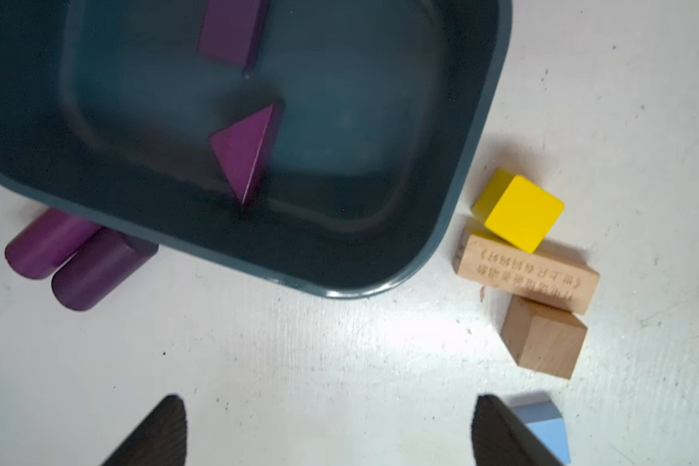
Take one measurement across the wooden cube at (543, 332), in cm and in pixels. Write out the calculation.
Actual span ≈ 3.3 cm
Edges: (532, 369), (551, 307)
Span in the image = √((551 − 532)² + (369 − 307)²) = 65 px
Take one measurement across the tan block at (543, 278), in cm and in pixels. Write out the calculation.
Actual span ≈ 7.7 cm
Edges: (458, 251), (592, 294)
Span in the image = √((592 − 458)² + (294 − 251)²) = 141 px
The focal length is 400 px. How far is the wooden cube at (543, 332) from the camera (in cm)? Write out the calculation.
Depth = focal length × actual span ÷ span in the image = 400 × 3.3 ÷ 65 = 20.3 cm
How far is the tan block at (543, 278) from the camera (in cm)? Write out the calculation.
Depth = focal length × actual span ÷ span in the image = 400 × 7.7 ÷ 141 = 21.8 cm
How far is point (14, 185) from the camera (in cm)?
18.9
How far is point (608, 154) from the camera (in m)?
0.224
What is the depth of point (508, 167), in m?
0.230
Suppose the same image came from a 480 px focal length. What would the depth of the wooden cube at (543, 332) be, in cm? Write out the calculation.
Depth = focal length × actual span ÷ span in the image = 480 × 3.3 ÷ 65 = 24.4 cm
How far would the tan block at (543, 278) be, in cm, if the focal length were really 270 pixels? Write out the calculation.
Depth = focal length × actual span ÷ span in the image = 270 × 7.7 ÷ 141 = 14.7 cm
